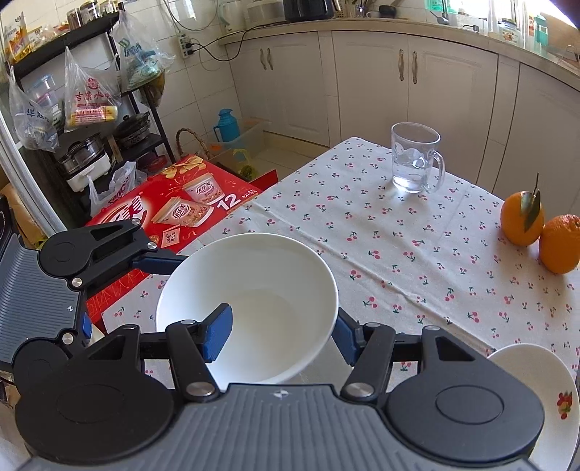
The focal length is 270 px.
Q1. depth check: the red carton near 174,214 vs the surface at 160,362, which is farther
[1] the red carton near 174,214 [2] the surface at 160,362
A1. 1

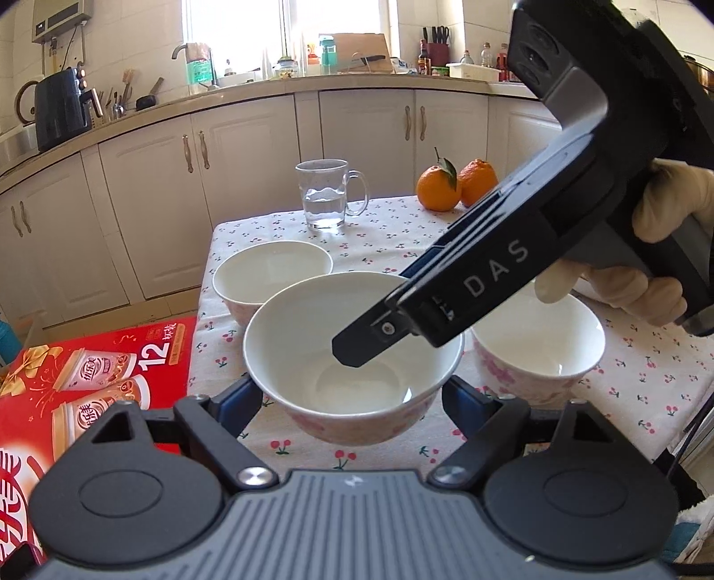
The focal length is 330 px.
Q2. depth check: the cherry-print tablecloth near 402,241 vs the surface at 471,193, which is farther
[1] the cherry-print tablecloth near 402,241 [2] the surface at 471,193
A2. 2

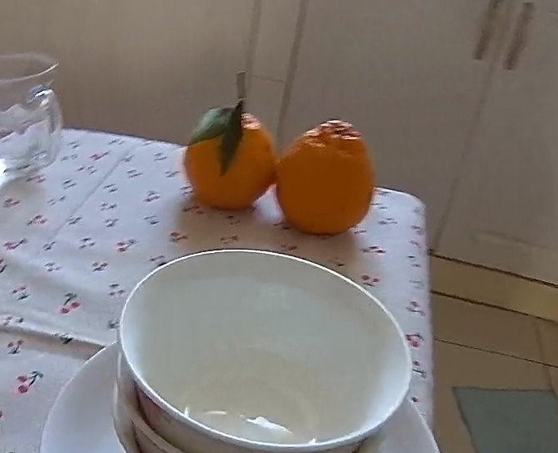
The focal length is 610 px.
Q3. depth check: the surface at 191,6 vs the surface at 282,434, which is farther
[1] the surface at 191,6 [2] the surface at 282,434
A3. 1

